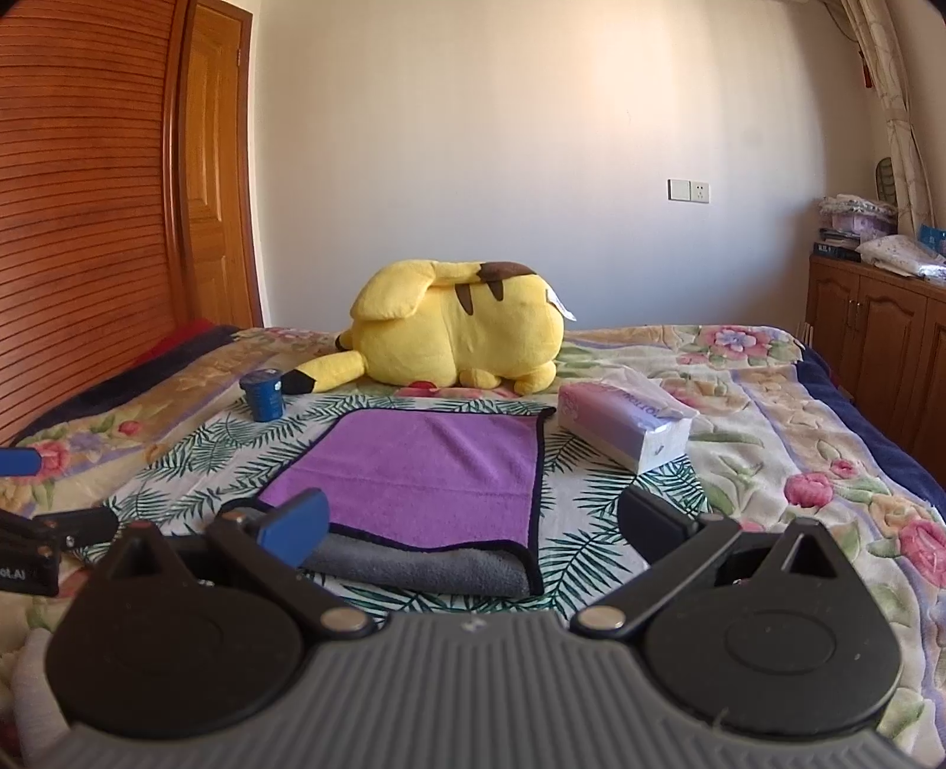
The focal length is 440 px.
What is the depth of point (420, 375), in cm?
74.7
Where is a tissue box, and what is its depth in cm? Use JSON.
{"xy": [638, 425], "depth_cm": 43.8}
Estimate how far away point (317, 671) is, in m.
0.044
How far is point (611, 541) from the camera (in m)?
0.354
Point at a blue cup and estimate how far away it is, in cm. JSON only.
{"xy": [261, 385], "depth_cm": 58.3}
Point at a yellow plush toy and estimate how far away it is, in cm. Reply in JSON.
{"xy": [474, 324], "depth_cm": 73.7}
